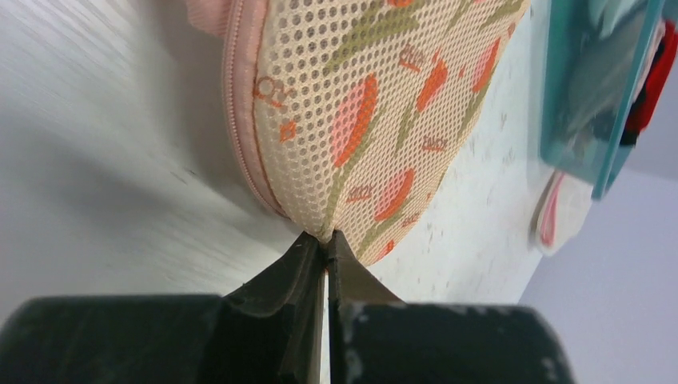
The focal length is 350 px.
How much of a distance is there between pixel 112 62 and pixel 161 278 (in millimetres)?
84

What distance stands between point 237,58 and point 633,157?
1002mm

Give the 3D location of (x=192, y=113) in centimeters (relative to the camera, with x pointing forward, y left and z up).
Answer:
(12.8, 5.4, 3.1)

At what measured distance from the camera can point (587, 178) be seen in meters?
0.429

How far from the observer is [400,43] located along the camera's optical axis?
4.64 inches

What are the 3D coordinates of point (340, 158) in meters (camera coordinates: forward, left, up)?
(0.117, -0.001, 0.013)

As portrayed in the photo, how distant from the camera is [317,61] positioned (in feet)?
0.312

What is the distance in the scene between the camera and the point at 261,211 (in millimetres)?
167

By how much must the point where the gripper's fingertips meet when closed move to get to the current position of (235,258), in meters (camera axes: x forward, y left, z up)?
(0.017, 0.044, -0.013)

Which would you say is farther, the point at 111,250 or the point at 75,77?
the point at 111,250

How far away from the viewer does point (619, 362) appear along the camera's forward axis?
683 mm

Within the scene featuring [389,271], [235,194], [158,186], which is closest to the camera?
[158,186]

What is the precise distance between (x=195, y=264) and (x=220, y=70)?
3.25 inches

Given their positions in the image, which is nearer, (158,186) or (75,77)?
(75,77)

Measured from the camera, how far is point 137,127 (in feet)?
0.383

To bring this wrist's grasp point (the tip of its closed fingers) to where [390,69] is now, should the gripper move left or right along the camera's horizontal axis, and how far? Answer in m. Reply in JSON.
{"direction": "right", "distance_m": 0.024}

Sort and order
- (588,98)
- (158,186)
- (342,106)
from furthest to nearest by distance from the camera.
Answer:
(588,98), (158,186), (342,106)

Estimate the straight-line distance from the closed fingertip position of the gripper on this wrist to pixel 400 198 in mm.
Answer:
47

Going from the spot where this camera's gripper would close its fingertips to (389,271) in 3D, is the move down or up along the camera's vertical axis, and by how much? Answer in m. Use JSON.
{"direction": "down", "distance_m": 0.045}

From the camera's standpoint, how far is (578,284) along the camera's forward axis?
77.6cm

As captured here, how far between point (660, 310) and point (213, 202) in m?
0.922

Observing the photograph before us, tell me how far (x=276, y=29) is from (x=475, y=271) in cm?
44.0

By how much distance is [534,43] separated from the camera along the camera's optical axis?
33.0cm

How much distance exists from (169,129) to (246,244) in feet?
0.219

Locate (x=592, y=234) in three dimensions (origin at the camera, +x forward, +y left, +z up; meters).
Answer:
(0.811, -0.604, -0.091)

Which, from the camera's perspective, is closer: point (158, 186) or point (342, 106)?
point (342, 106)

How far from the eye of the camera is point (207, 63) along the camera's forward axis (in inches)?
4.95
